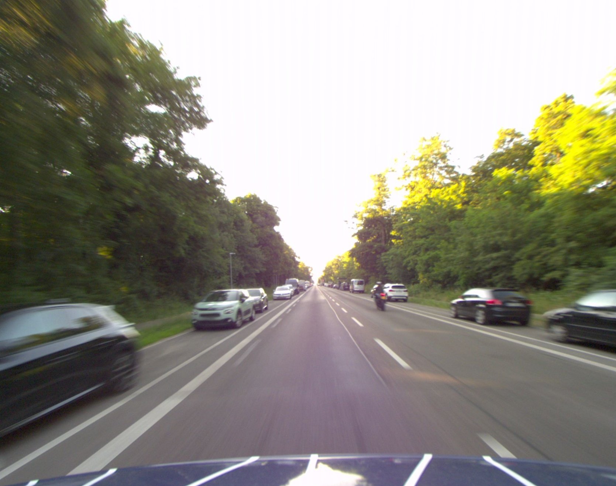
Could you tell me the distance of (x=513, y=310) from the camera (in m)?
11.4

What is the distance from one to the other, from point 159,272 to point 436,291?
27.3 meters

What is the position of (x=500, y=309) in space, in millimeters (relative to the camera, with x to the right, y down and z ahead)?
(6799, 2339, 11480)

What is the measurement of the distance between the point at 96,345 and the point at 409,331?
31.0 ft

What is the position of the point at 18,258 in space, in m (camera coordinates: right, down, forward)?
(-11.19, 0.63, 13.29)

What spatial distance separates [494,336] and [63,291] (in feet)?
51.4

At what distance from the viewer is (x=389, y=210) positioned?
62.3m

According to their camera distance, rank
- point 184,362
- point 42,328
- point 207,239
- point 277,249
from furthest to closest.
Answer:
1. point 277,249
2. point 207,239
3. point 184,362
4. point 42,328

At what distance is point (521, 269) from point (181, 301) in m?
22.9

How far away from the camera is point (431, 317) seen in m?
16.0

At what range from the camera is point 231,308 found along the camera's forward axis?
1204cm

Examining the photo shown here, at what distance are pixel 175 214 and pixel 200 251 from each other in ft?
29.0

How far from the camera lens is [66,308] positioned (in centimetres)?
1301

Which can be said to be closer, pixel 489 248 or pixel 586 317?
pixel 586 317

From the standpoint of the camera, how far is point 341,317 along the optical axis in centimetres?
1664

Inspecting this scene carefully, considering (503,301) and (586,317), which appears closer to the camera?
(586,317)

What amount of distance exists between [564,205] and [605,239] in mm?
5792

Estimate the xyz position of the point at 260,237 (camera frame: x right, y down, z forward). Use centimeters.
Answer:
(-833, -73, 5999)

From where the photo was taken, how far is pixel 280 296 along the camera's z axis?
34.6m

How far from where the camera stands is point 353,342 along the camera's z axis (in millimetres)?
9271

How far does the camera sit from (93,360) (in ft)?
14.4

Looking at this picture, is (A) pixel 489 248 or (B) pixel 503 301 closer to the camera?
(B) pixel 503 301

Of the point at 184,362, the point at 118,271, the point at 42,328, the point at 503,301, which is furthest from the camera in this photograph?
the point at 118,271
